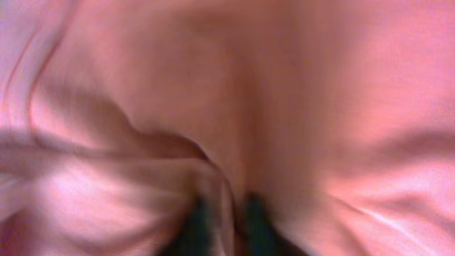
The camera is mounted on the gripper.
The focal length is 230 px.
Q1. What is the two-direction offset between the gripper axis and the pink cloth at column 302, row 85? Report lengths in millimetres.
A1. Right by 31 millimetres and up by 48 millimetres.

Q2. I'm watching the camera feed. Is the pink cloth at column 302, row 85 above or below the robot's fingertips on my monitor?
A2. Above.

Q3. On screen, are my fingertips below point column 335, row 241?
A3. No.

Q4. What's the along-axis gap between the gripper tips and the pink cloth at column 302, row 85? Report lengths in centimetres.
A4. 1.9 centimetres.

